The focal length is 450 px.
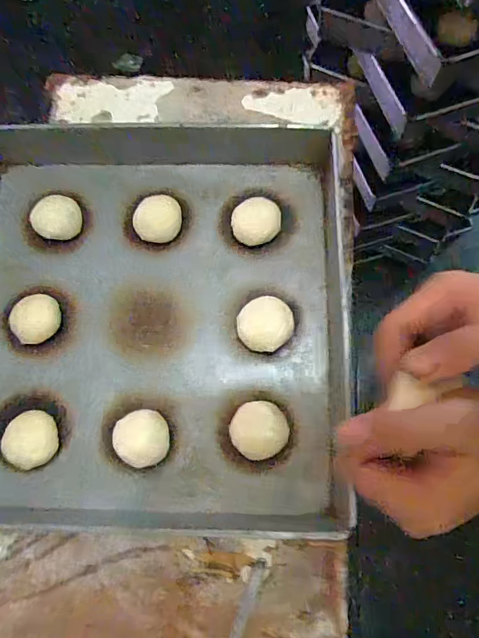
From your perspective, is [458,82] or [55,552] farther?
[458,82]

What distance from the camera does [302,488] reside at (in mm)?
427

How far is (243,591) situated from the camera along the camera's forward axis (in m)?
0.42

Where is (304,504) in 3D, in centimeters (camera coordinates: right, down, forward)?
(6.1, 17.6, 42.2)

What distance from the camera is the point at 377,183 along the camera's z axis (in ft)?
2.93

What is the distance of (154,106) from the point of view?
0.57 meters

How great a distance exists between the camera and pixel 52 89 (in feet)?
1.93

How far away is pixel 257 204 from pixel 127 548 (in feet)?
1.26

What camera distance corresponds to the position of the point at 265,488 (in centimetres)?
43.5

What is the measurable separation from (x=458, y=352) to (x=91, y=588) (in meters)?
0.40

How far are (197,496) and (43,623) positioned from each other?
18.4 centimetres

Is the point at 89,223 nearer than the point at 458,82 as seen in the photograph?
Yes

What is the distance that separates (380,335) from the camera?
292 millimetres

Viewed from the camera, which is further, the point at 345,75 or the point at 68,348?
the point at 345,75

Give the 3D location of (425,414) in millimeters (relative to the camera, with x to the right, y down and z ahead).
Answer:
(101, 52, 243)

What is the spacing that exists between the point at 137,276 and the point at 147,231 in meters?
0.05

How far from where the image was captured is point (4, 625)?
0.42m

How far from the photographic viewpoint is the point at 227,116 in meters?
0.56

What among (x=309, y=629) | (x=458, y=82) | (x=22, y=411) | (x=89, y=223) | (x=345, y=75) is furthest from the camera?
(x=345, y=75)

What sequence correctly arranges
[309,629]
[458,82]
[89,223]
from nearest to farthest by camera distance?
[309,629] < [89,223] < [458,82]

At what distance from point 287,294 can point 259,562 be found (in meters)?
0.27

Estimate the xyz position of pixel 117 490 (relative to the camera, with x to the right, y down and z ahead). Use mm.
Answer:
(-122, 172, 447)

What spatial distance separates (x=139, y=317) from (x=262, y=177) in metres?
0.22
